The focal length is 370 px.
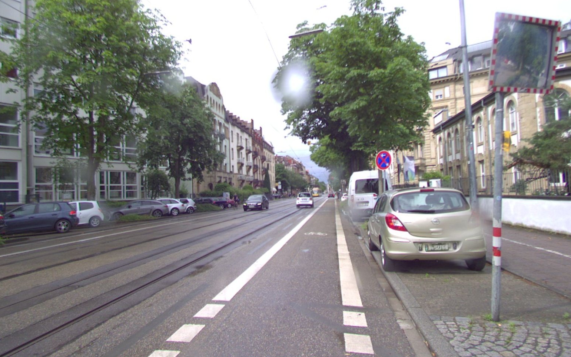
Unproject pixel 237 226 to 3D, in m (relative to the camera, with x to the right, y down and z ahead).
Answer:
(-2.20, 2.13, 16.84)

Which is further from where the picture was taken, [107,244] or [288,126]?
[288,126]

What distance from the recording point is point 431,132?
5321cm

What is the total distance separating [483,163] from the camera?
31817 mm

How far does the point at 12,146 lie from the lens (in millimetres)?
24084

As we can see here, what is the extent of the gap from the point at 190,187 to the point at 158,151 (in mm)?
21697

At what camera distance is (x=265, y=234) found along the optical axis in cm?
1265

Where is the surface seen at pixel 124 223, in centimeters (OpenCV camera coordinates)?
(-1000, 269, 2228)

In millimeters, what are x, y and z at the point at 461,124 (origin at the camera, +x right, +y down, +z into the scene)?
(16131, -4829, 35305)

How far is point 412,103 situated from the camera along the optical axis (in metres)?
15.4

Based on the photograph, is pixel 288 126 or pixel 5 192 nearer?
pixel 5 192

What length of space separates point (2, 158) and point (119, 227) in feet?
37.0

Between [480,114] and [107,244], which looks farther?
[480,114]

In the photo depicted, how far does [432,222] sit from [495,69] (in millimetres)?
3181

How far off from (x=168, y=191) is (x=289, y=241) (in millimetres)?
33900

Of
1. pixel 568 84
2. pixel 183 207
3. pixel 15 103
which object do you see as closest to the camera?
pixel 15 103

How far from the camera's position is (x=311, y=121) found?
35866 millimetres

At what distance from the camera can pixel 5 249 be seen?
37.4 ft

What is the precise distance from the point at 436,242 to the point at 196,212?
30717 mm

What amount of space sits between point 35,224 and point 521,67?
59.4ft

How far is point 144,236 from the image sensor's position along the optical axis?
44.2 ft

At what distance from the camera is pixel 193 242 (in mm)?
11277

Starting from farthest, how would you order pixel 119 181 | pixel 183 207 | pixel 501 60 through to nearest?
pixel 119 181, pixel 183 207, pixel 501 60
